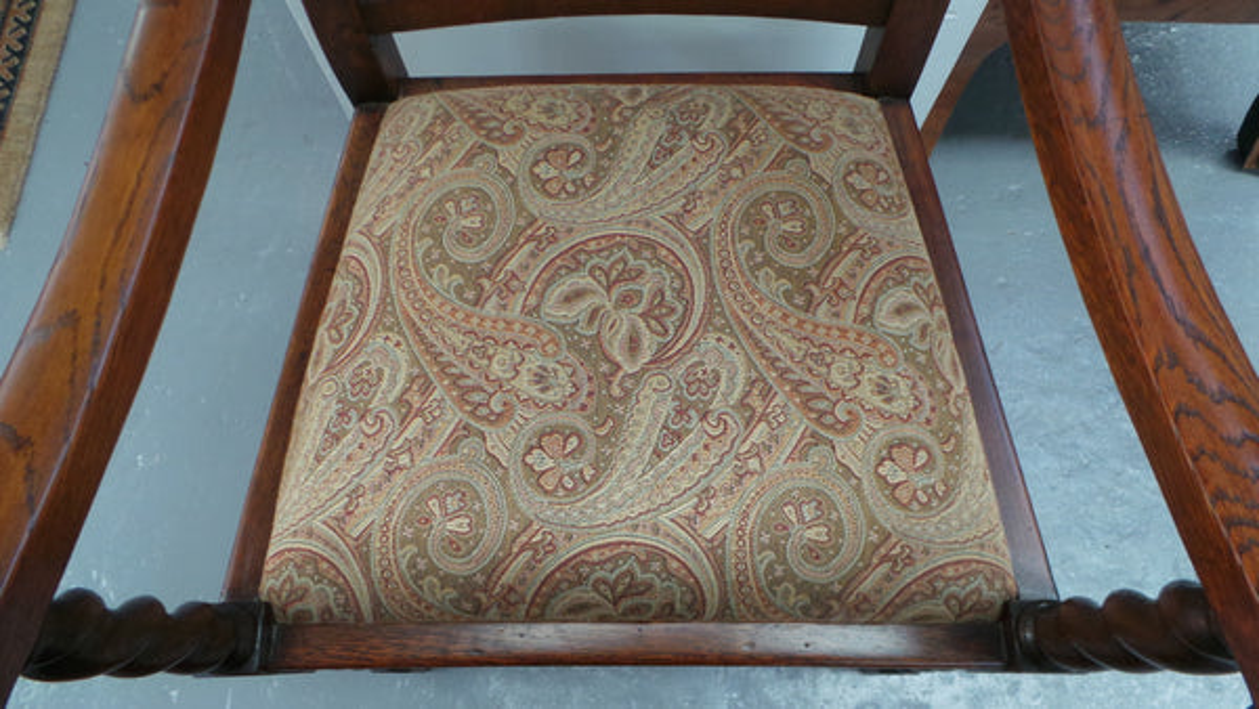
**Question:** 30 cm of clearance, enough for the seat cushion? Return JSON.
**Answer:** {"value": false}

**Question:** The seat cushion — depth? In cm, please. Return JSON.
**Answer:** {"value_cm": 91.2}

